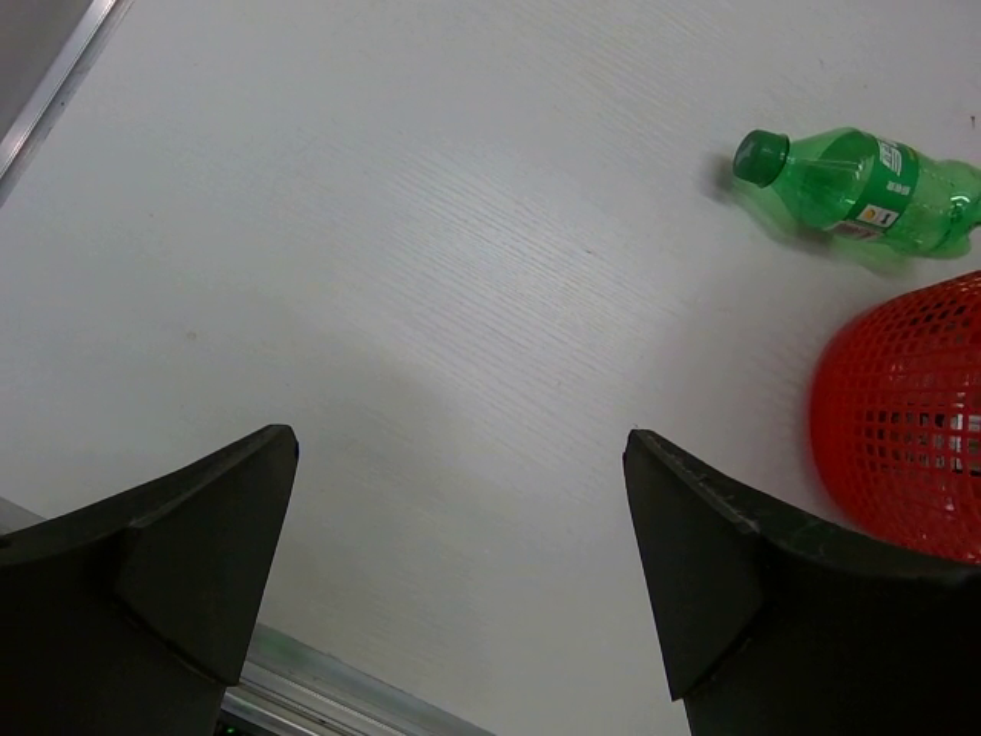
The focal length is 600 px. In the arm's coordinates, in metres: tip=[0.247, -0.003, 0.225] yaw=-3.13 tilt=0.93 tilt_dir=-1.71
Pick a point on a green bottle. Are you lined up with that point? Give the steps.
Green bottle: at (859, 186)
Where the gripper would land if it went straight down: (402, 413)
Offset right in the image ≈ 0.259 m
Offset up in the image ≈ 0.133 m
Image right, in the arm's axes = (cos(yaw), sin(yaw)) = (cos(-3.13), sin(-3.13)) = (-1.000, -0.012)
Image up, in the arm's axes = (-sin(yaw), cos(yaw)) = (0.012, -1.000)
Move = offset right · image right + offset up · image up = 0.259 · (-1.000, -0.012) + 0.133 · (0.012, -1.000) = (-0.257, -0.136) m
Target = tip + move = (0.247, -0.003) + (-0.257, -0.136) = (-0.010, -0.139) m
Length of the move = √((-0.257)² + (-0.136)²) = 0.291 m
Lined up (within 0.02 m)? 0.291 ≥ 0.02, so no
